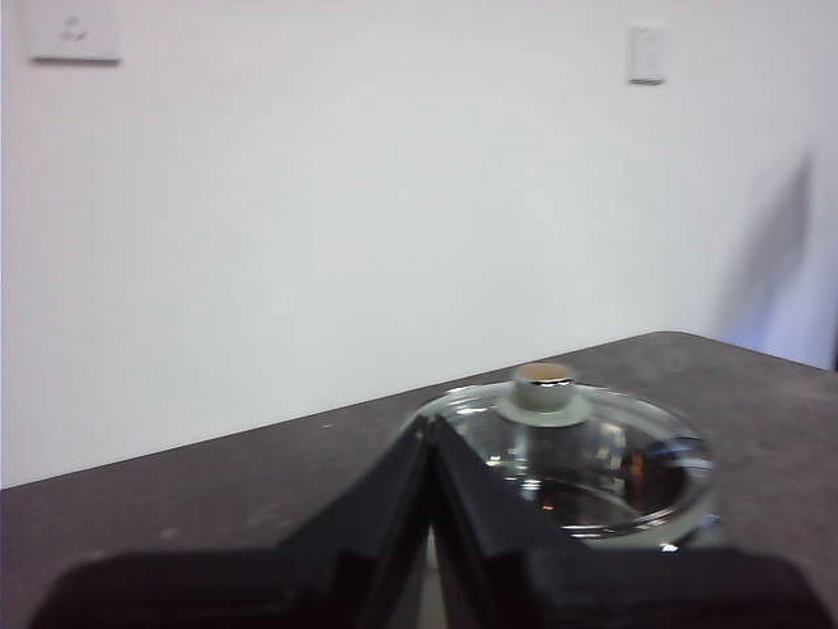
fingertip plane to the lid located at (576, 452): 323mm.
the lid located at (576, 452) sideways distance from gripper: Right by 127mm.
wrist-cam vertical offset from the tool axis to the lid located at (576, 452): Down by 218mm.
